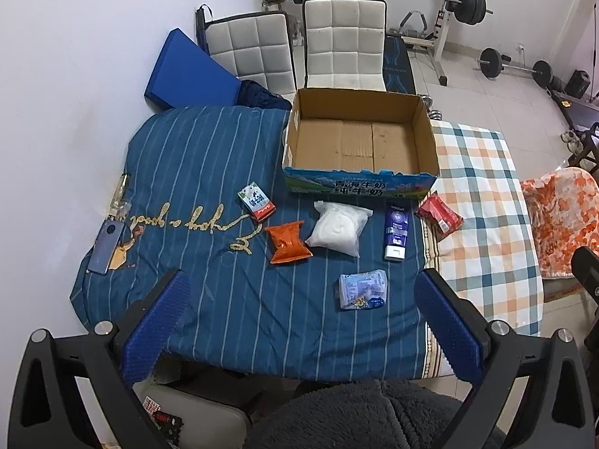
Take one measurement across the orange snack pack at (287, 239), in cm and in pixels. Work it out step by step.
Physical span ≈ 9.0 cm
Endpoints: (284, 224), (292, 262)
Span in the image = √((292 − 284)² + (262 − 224)²) = 39 px
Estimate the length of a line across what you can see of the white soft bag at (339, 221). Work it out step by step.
Physical span ≈ 10.7 cm
Endpoints: (333, 250), (344, 204)
Span in the image = √((344 − 333)² + (250 − 204)²) = 47 px
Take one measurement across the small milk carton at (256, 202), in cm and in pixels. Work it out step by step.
Physical span ≈ 10.0 cm
Endpoints: (243, 187), (268, 217)
Span in the image = √((268 − 243)² + (217 − 187)²) = 39 px
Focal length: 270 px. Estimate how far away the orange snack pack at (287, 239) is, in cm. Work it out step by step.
Depth = focal length × physical span ÷ span in the image = 270 × 9.0 ÷ 39 = 62.3 cm
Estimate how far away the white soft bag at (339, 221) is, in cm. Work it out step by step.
Depth = focal length × physical span ÷ span in the image = 270 × 10.7 ÷ 47 = 61.5 cm
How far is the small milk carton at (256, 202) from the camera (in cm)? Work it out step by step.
Depth = focal length × physical span ÷ span in the image = 270 × 10.0 ÷ 39 = 69.2 cm
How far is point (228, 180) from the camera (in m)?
0.704
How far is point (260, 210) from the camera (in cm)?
64.2
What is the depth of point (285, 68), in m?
1.227
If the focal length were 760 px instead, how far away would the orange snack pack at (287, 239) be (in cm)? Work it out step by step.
Depth = focal length × physical span ÷ span in the image = 760 × 9.0 ÷ 39 = 175.4 cm
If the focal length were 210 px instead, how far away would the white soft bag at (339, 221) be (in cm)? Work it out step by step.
Depth = focal length × physical span ÷ span in the image = 210 × 10.7 ÷ 47 = 47.8 cm
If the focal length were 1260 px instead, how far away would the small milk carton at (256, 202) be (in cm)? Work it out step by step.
Depth = focal length × physical span ÷ span in the image = 1260 × 10.0 ÷ 39 = 323.1 cm
